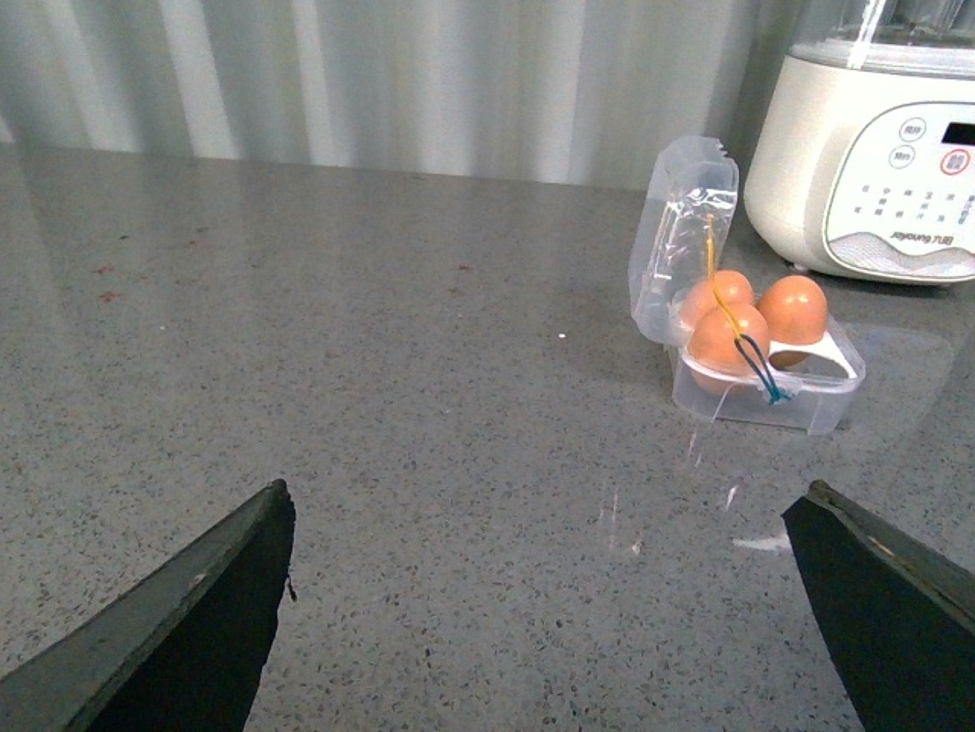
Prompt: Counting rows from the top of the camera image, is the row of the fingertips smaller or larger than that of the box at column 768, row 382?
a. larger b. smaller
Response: a.

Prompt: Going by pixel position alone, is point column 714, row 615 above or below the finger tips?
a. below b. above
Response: a.

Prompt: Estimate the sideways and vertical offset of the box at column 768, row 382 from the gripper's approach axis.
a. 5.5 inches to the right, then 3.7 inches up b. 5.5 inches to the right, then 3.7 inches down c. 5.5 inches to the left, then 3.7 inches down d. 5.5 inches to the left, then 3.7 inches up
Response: b.

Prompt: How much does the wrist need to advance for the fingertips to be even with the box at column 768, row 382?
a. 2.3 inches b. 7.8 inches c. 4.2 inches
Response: b.

